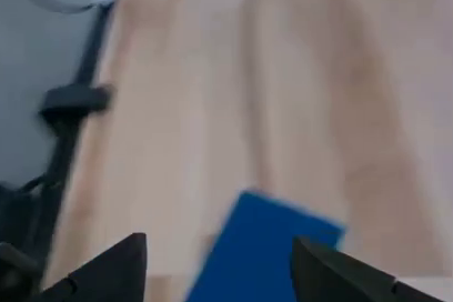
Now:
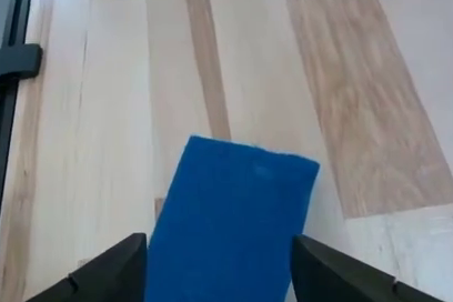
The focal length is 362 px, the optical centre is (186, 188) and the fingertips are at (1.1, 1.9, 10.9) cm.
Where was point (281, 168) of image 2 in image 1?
[311, 228]
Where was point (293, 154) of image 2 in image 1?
[324, 220]
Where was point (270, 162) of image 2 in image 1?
[302, 222]
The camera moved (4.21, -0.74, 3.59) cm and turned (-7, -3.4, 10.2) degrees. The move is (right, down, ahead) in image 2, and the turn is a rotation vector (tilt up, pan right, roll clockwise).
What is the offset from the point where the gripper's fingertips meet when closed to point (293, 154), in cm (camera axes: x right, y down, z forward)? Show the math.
Same point in image 1: (324, 220)
Lens distortion: small
With the camera's turn undone = (324, 220) rotated by (7, 3.4, -10.2) degrees = (349, 149)
Disparity in x = 349 - 293 = 56 px
Pixels from centre = 349 - 186 = 163 px
Depth = (focal length × move right - pixels from centre × move ahead) / disparity = (362 × 4.21 - 163 × 3.59) / 56 = (1524.02 - 585.17) / 56 = 938.85 / 56 = 16.8 cm
Right of the camera = (x - centre x) × depth / focal length = (293 - 186) × 16.8 / 362 = 5.0 cm
Down from the camera = (y - centre y) × depth / focal length = (154 - 188) × 16.8 / 362 = -1.6 cm
From the fingertips = (right, down, depth) - fingertips = (5.0, -1.6, 16.8) - (1.1, 1.9, 10.9) = (3.9, -3.5, 5.9) cm
Would the fingertips close on that exact spot? no
